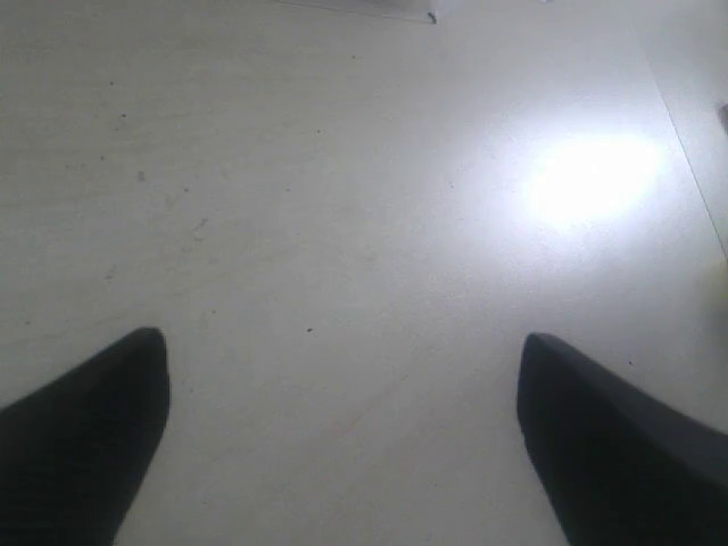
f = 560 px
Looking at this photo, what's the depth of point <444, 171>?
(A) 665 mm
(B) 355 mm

(B) 355 mm

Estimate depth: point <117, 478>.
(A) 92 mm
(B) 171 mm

(A) 92 mm

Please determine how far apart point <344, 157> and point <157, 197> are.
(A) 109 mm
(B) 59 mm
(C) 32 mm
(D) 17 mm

(A) 109 mm

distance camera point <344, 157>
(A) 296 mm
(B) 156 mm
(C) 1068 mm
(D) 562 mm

(A) 296 mm

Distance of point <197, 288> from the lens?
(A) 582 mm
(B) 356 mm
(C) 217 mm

(C) 217 mm

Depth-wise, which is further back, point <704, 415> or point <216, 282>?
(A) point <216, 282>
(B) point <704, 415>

(B) point <704, 415>

